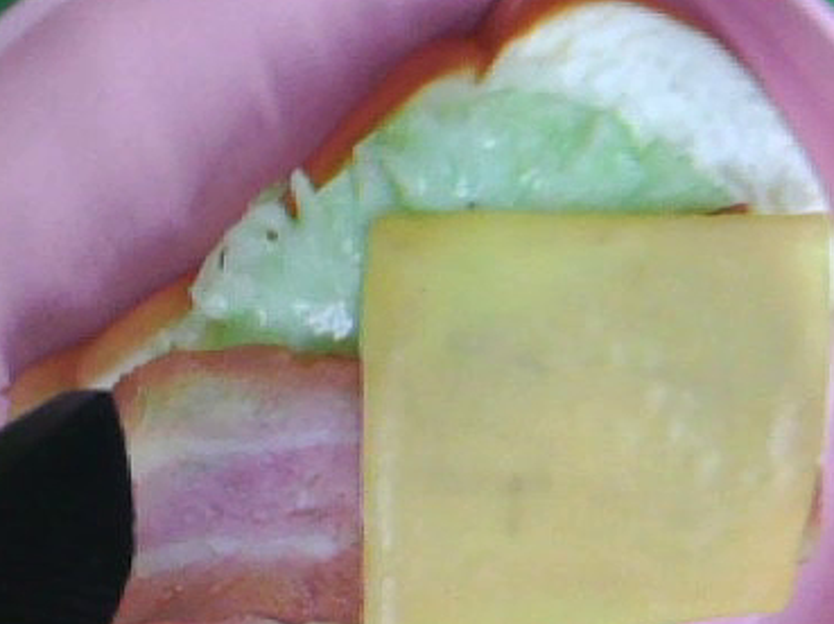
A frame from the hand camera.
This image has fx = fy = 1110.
If you want to line up with the plate at (x=87, y=145), is it a left or a right move?
Left
To center the gripper on the bacon at (x=242, y=435), go left or right?
Left
Shift the hand to face the sandwich at (x=591, y=116): how much over and up or down?
Right: 0.6 cm and up: 1.4 cm
